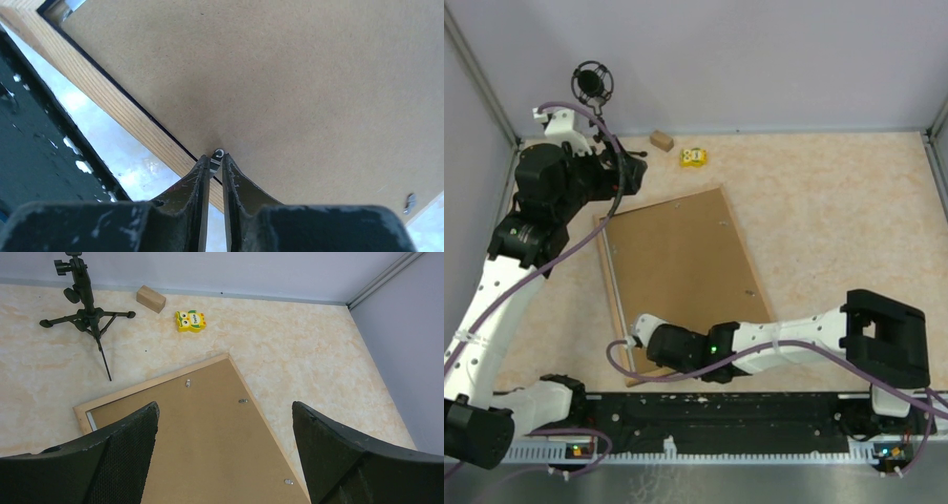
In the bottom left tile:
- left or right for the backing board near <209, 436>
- Left.
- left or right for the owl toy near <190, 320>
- Left.
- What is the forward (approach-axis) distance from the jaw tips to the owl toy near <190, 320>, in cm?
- About 38 cm.
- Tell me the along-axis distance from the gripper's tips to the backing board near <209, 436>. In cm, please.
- About 13 cm.
